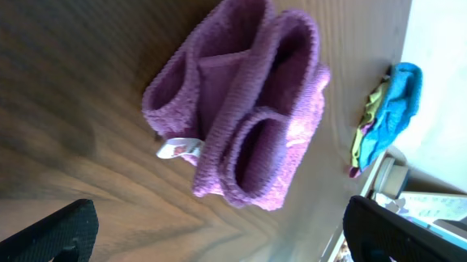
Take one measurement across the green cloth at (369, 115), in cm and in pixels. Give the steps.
Actual span: about 19.9 cm
Endpoints: (351, 164), (382, 82)
Span in pixels = sqrt((382 - 351)^2 + (164 - 82)^2) = 88 px
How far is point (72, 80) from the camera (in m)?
0.10
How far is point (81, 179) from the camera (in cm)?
11.8
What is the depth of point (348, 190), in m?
0.75
